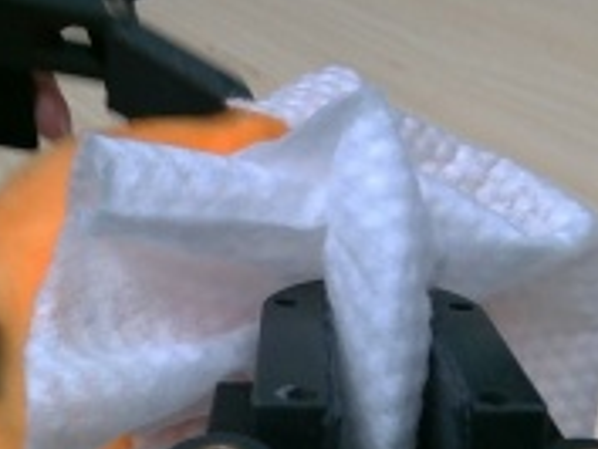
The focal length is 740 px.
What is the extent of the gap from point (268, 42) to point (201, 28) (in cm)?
5.6

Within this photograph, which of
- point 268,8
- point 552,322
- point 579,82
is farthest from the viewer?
point 268,8

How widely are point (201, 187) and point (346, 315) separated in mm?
25

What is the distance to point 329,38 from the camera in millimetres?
447

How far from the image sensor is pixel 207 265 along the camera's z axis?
9.8cm

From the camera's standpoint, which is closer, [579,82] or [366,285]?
[366,285]

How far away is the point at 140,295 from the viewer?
98mm

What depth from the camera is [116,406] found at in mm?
91

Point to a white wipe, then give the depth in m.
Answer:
(339, 275), 0.091 m

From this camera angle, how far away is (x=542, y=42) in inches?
15.98

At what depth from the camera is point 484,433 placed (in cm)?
7.0

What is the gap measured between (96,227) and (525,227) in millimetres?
59

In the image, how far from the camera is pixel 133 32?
0.17 metres

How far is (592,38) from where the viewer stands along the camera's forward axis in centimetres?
40.2

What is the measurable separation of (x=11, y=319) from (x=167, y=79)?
0.08m

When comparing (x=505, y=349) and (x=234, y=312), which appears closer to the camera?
(x=505, y=349)

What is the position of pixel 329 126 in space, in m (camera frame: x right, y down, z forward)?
(0.004, -0.013, 0.100)

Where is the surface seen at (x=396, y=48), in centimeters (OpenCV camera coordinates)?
(5.5, -9.8, 42.5)
